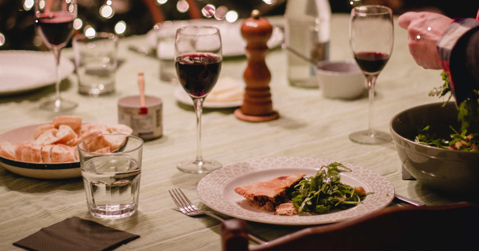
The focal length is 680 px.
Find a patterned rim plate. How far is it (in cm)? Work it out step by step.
Location: (287, 166)
Opposite edges: (196, 187), (393, 191)
Apparent size = √((393 − 196)² + (191 − 187)²) = 197 px
True size ≈ 24.6 cm
Depth = focal length × true size ÷ apparent size = 680 × 24.6 ÷ 197 = 84.9 cm
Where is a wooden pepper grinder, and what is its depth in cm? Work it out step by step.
Location: (256, 71)
Opposite edges: (255, 9), (256, 121)
Apparent size = √((256 − 255)² + (121 − 9)²) = 112 px
True size ≈ 19.4 cm
Depth = focal length × true size ÷ apparent size = 680 × 19.4 ÷ 112 = 117.8 cm
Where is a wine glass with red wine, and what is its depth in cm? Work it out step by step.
Location: (197, 79)
Opposite edges: (197, 27), (199, 172)
Apparent size = √((199 − 197)² + (172 − 27)²) = 145 px
True size ≈ 20.3 cm
Depth = focal length × true size ÷ apparent size = 680 × 20.3 ÷ 145 = 95.2 cm
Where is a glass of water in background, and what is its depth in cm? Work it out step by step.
Location: (111, 174)
Opposite edges: (110, 134), (113, 218)
Apparent size = √((113 − 110)² + (218 − 134)²) = 84 px
True size ≈ 10.1 cm
Depth = focal length × true size ÷ apparent size = 680 × 10.1 ÷ 84 = 81.8 cm
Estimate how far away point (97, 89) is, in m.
1.34
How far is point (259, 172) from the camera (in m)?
0.90
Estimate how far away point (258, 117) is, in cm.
117.8
